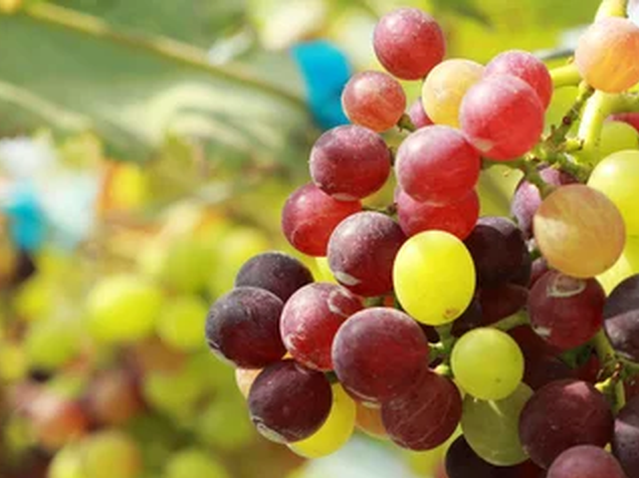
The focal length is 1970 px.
What's the distance to the green grape at (435, 278) from the camera position? Reply in plain English. Answer: It's roughly 14.7 inches from the lens.
Distance between the green grape at (435, 278) and the spot at (332, 193) please
Reply in plain English. Answer: It comes to 1.2 inches.
depth of the spot at (332, 193)
Reply in plain English. Answer: That's 15.4 inches.
What's the camera's distance to the spot at (402, 426)? Reply in plain English. Answer: The spot at (402, 426) sits about 15.3 inches away.
What is the distance between the spot at (370, 380) and the spot at (599, 69), measured point to point? Reply in plain English. Answer: Roughly 3.1 inches.
the camera and the spot at (599, 69) less than 6 inches apart? Answer yes or no. Answer: No.
What's the camera's distance to the spot at (370, 380)? Reply in plain English. Answer: About 14.7 inches from the camera.
